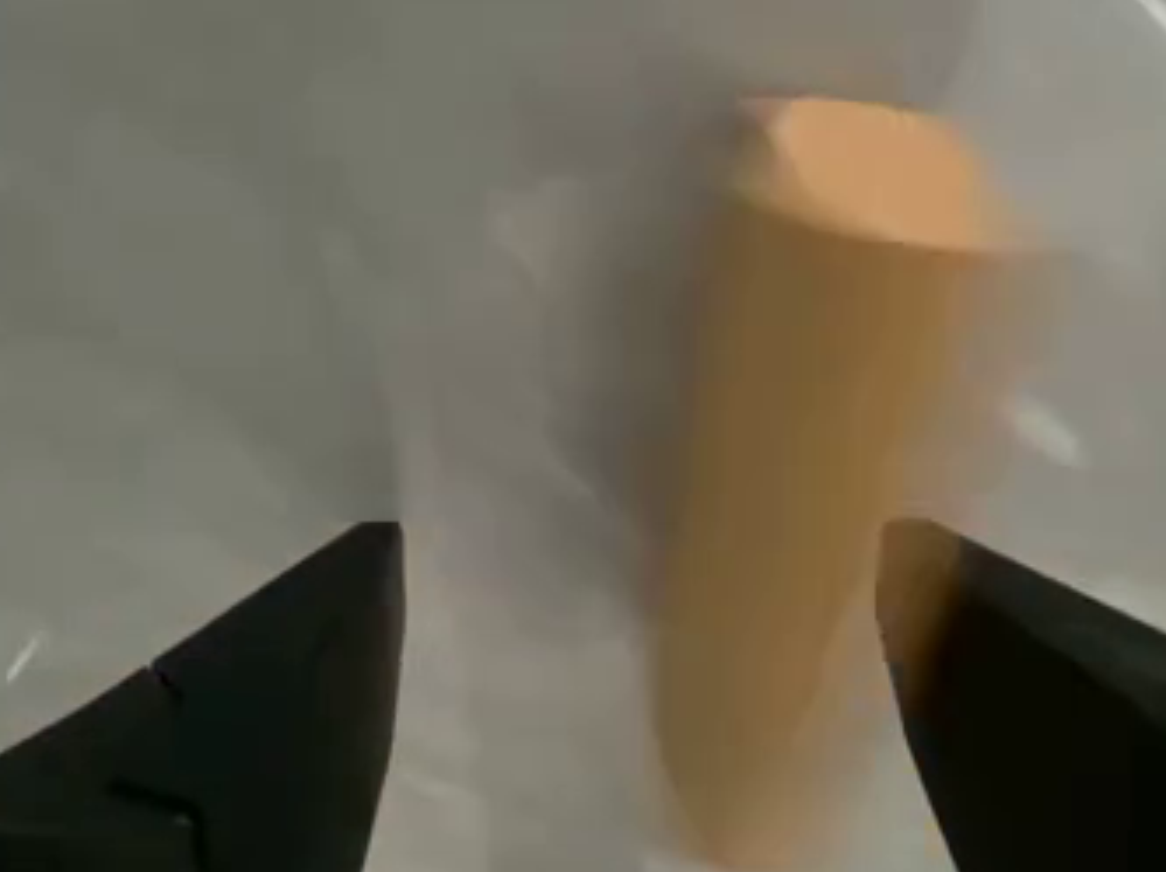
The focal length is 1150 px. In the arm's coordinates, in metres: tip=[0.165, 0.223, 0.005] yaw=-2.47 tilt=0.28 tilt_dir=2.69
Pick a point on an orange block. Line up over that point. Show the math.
Orange block: at (824, 481)
Spot straight below the gripper: (646, 481)
Error right in the picture: about 0.015 m
Error up in the picture: about 0.007 m
Picture right, in the arm's axes = (cos(yaw), sin(yaw)) = (cos(-2.47), sin(-2.47)) = (-0.783, -0.622)
Picture up, in the arm's axes = (-sin(yaw), cos(yaw)) = (0.622, -0.783)
Move = error right * picture right + error up * picture up = 0.015 * (-0.783, -0.622) + 0.007 * (0.622, -0.783) = (-0.007, -0.015) m
Goal = tip + move = (0.165, 0.223) + (-0.007, -0.015) = (0.158, 0.208) m
Distance to move = sqrt((-0.007)^2 + (-0.015)^2) = 0.017 m
Lined up already (within 0.02 m)? 0.017 < 0.02, so yes
